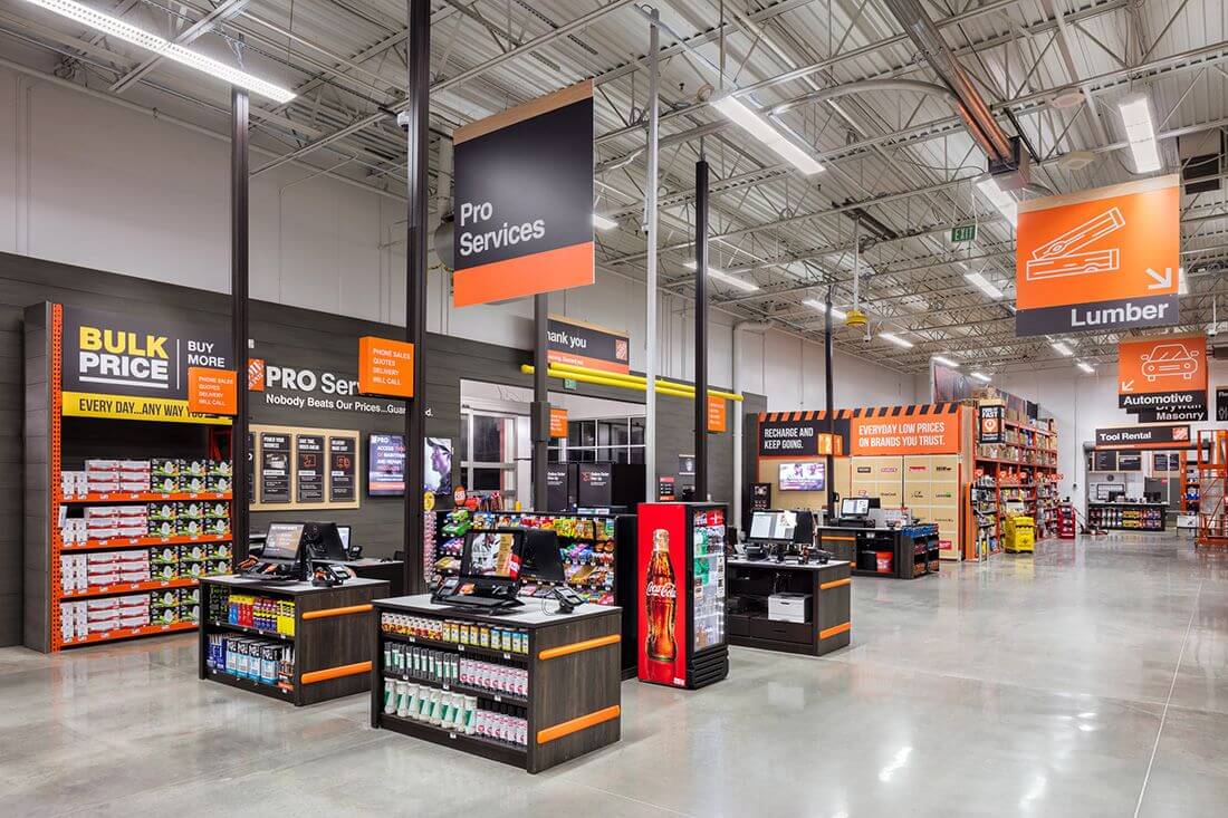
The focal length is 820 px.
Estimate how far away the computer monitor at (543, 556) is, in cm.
514.8
